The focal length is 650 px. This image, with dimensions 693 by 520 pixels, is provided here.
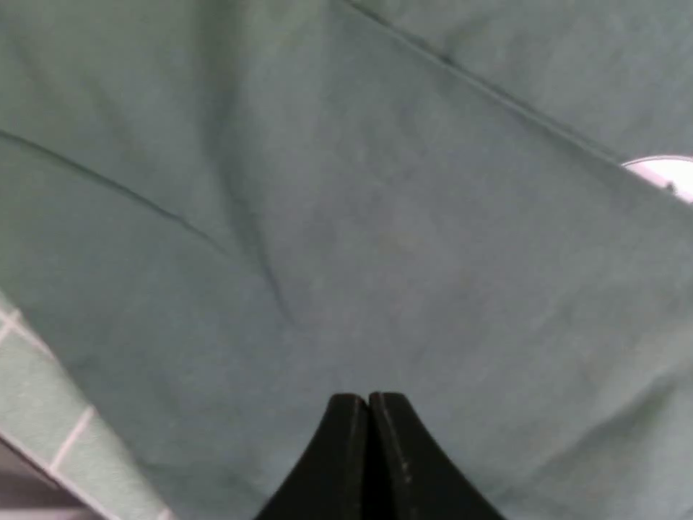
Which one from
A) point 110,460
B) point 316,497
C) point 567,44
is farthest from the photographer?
point 110,460

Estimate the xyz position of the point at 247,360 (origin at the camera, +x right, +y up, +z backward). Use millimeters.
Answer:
(-38, -39, -251)

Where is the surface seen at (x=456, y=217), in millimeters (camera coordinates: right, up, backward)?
(40, 16, -240)

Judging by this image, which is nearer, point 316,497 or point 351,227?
point 316,497

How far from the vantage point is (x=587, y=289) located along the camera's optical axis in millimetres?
235

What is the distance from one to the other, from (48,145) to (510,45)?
18.2 centimetres

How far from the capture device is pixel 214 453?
25.5 cm

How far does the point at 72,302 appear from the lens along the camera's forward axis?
26.2 centimetres

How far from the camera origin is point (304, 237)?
0.25 meters

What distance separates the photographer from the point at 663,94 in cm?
22.9

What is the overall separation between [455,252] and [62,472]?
180 millimetres

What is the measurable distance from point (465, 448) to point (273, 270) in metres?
0.10

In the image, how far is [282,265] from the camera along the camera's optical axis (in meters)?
0.25

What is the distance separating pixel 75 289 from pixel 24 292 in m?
0.02

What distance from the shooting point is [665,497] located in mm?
232

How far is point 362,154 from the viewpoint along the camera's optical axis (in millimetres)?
245

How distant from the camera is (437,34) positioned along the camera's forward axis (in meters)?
0.24

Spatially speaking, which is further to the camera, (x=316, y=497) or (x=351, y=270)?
(x=351, y=270)

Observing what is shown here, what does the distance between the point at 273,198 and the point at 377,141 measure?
0.04 m

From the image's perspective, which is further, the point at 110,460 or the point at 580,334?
the point at 110,460

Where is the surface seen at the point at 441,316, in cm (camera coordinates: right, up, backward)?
(3.5, -2.1, -24.1)

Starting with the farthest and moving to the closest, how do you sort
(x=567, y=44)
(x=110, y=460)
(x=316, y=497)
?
(x=110, y=460) → (x=567, y=44) → (x=316, y=497)

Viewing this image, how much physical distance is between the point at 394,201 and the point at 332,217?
0.02m
